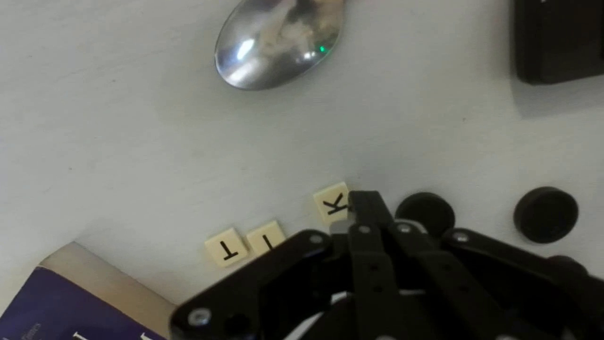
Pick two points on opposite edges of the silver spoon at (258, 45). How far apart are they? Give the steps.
Physical size ≈ 5.1 cm
Opposite edges: (215, 45), (334, 45)
Size in the image = 334 - 215 = 119 px
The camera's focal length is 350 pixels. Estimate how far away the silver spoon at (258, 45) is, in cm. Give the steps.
Depth = focal length × physical size / size in the image = 350 × 5.1 / 119 = 15.0 cm
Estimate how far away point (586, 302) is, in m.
0.09
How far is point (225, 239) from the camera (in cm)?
19.2
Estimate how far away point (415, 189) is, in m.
0.19
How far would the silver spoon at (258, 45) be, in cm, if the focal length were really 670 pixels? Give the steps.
Depth = focal length × physical size / size in the image = 670 × 5.1 / 119 = 28.7 cm
